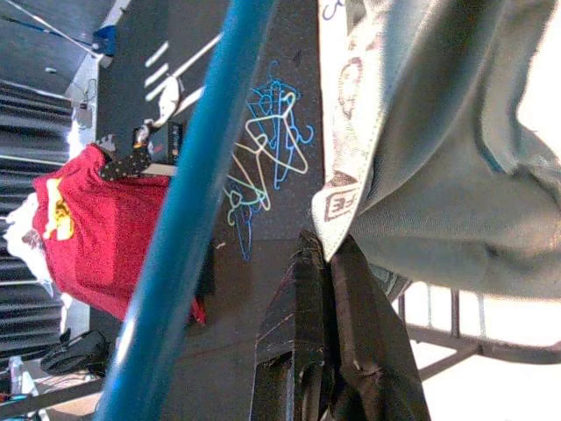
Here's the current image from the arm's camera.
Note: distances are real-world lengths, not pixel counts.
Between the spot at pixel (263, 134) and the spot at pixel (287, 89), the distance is one hundred seventy-five millimetres.
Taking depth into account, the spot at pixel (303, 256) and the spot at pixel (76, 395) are five hundred forty-seven millimetres apart.
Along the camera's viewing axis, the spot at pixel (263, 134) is one thousand two hundred forty-nine millimetres out.
